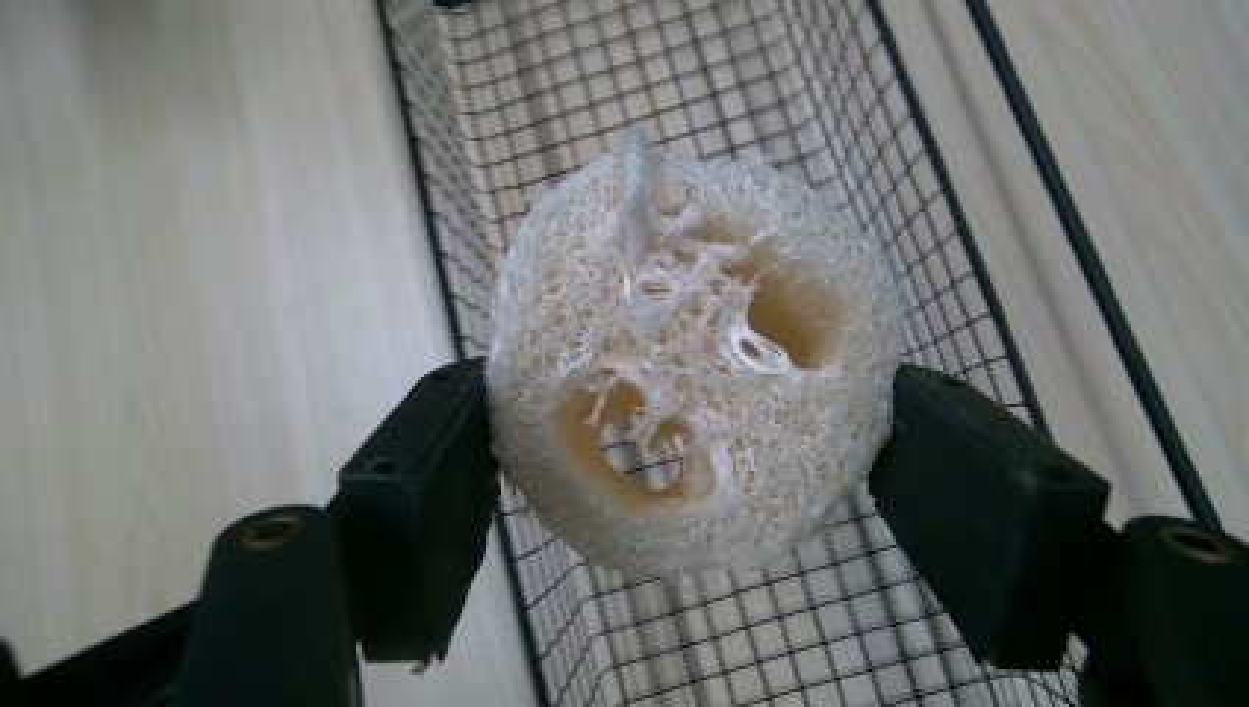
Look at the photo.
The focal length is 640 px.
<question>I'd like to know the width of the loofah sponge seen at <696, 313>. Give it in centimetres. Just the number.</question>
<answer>5</answer>
